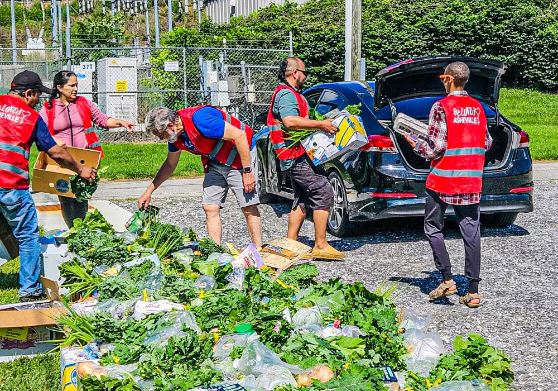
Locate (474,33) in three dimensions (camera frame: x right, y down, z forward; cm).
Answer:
(679, -562, 2295)

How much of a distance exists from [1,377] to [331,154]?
345cm

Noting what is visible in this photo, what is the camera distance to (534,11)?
73.8 feet

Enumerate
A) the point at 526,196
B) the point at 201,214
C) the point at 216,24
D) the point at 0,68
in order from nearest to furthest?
the point at 526,196 < the point at 201,214 < the point at 0,68 < the point at 216,24

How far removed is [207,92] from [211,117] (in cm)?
1191

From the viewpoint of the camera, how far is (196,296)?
399cm

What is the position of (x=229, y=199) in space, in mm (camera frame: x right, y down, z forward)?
(-732, 61, 9664)

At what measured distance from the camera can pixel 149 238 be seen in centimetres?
526

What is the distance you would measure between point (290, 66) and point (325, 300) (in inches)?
113

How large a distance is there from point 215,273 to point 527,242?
4.20 meters

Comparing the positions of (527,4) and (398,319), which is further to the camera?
(527,4)

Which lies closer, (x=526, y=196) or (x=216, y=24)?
(x=526, y=196)

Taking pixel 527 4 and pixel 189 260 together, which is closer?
pixel 189 260

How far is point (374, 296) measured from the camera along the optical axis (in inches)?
151

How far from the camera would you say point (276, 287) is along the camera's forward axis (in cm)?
408

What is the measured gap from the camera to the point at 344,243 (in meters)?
7.11

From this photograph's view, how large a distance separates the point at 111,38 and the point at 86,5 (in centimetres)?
3114

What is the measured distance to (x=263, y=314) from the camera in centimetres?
360

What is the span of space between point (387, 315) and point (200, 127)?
2.73m

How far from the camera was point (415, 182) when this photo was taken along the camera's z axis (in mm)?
6629

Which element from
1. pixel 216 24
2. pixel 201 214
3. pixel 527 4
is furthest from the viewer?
pixel 216 24

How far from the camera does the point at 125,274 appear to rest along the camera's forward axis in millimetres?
4301

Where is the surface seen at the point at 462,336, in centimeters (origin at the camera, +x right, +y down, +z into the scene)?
(131, 101, 471)
